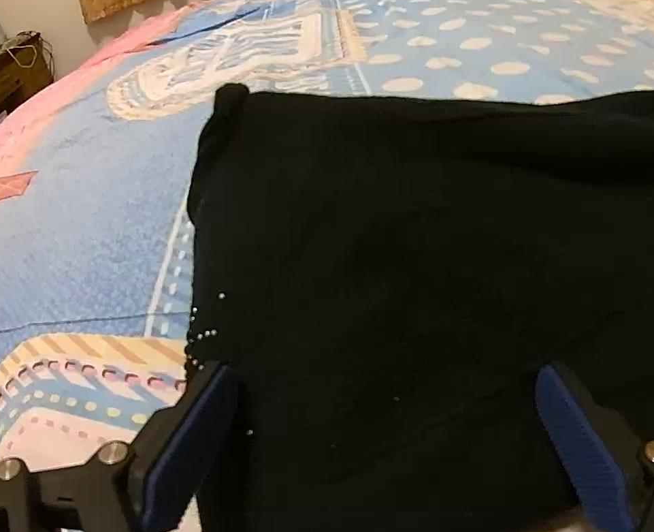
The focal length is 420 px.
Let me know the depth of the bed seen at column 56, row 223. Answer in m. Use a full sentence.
The bed seen at column 56, row 223 has a depth from the camera of 0.266 meters.
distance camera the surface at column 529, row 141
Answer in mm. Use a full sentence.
The camera is separated from the surface at column 529, row 141 by 139 millimeters.
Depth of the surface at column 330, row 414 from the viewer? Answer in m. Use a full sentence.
The z-distance from the camera to the surface at column 330, row 414 is 0.109 meters.
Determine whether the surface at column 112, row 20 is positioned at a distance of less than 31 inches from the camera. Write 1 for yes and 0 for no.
0
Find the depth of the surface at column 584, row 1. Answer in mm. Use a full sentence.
From where the picture was taken, the surface at column 584, row 1 is about 435 millimeters away.
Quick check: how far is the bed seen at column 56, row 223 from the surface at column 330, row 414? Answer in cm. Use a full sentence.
The 3D distance between the bed seen at column 56, row 223 and the surface at column 330, row 414 comes to 26.8 centimeters.
